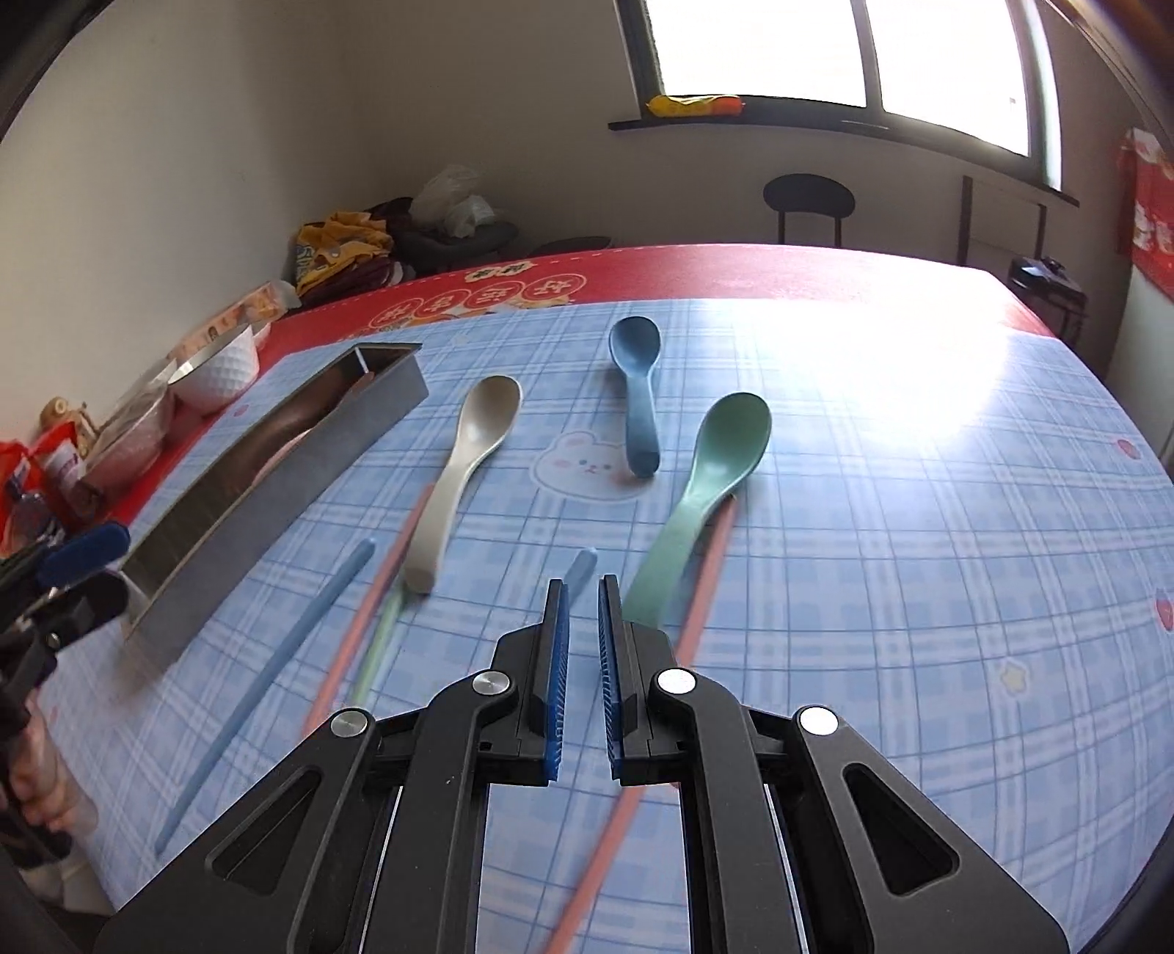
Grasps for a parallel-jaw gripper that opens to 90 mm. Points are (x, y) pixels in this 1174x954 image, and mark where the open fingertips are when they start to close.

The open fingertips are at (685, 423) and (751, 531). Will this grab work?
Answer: Yes

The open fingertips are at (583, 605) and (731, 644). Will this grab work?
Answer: No

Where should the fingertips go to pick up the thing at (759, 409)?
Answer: [[661, 493], [758, 517]]

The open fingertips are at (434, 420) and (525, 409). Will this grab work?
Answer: No

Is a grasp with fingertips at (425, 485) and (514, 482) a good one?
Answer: Yes

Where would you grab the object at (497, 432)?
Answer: [[398, 513], [486, 520]]

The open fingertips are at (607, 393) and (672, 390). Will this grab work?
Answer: Yes

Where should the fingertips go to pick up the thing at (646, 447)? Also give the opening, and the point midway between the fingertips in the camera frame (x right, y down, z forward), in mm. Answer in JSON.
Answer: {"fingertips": [[604, 392], [671, 388]], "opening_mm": 42, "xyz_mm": [36, -59, 270]}

